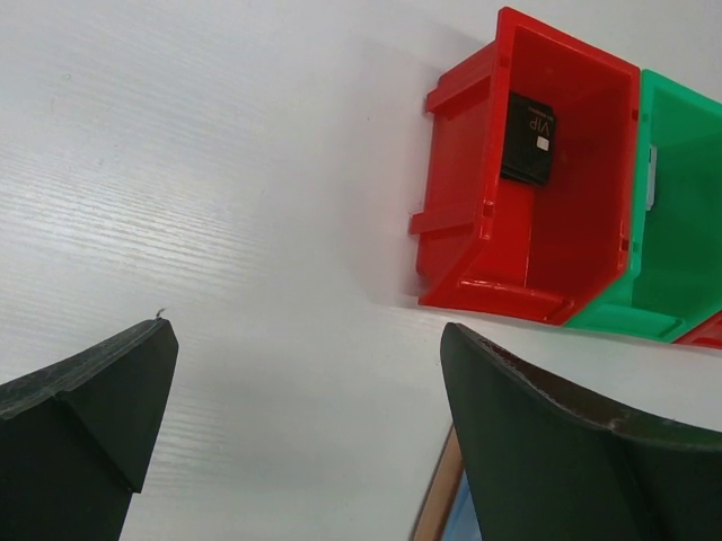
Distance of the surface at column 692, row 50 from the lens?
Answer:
About 50.1 centimeters.
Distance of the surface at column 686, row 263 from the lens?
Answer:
About 41.0 centimeters.
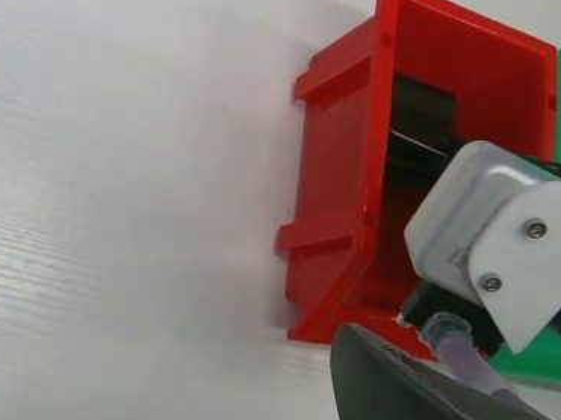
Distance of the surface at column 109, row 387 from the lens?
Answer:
About 30.8 centimeters.
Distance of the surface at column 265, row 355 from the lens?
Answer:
About 35.7 centimeters.
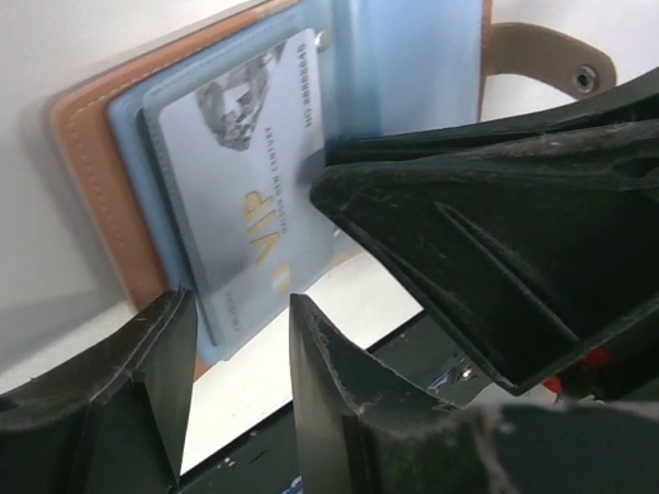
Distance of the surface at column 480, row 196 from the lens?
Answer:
About 15.0 centimeters.
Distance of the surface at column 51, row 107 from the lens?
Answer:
About 11.3 centimeters.
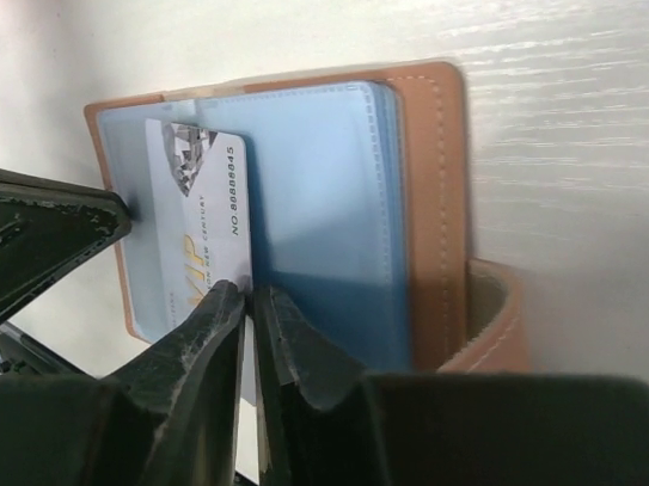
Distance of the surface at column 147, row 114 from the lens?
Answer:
About 17.2 centimeters.
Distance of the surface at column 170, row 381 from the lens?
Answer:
About 7.3 centimeters.
